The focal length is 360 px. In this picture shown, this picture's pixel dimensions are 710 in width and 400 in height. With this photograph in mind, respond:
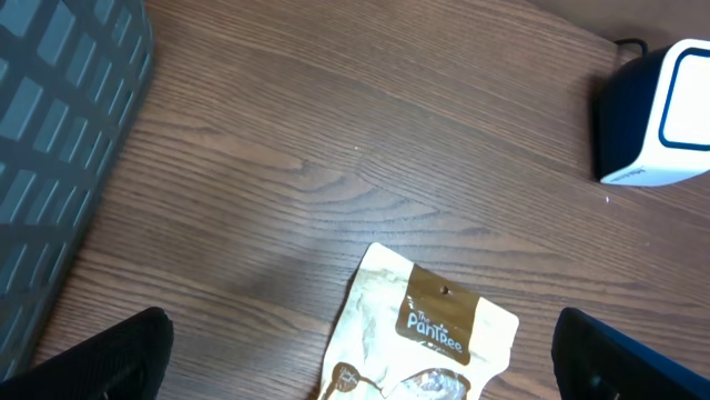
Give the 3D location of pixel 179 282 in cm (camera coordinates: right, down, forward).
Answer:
(-13.9, 6.4, 28.1)

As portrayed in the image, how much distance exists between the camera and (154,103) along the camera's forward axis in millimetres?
296

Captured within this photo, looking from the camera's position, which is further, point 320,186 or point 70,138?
point 320,186

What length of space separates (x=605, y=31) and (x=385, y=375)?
0.431 m

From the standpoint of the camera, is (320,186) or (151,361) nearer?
(151,361)

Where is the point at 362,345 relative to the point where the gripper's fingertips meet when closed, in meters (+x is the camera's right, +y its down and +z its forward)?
(0.006, 0.081, 0.192)

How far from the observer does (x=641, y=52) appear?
1.349ft

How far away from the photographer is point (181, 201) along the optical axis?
0.950 feet

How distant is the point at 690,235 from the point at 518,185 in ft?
0.716

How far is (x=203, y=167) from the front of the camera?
0.974 ft

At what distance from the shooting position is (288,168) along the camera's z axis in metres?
0.312

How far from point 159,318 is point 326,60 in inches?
11.47

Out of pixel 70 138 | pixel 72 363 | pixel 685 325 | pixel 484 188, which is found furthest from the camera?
pixel 685 325

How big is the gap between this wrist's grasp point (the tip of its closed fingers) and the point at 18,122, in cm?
16.5

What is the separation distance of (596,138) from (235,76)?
373mm

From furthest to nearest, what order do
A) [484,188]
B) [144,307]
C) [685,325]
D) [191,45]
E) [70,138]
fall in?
[685,325] → [484,188] → [191,45] → [144,307] → [70,138]

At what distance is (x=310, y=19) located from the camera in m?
0.335

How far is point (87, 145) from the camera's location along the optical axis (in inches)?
8.25

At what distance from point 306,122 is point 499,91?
20.1cm

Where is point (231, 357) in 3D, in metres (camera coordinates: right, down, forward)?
(-0.099, 0.123, 0.282)

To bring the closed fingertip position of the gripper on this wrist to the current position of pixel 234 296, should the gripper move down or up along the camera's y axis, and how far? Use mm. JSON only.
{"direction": "down", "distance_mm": 42}

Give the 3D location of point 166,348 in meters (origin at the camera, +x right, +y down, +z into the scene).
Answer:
(-0.050, 0.039, 0.095)

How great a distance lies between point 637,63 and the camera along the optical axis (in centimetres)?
33.3

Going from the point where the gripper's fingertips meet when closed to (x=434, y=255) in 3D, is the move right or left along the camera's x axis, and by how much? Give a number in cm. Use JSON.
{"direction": "right", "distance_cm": 7.2}

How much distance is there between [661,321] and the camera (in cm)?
37.1

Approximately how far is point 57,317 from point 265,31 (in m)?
0.282
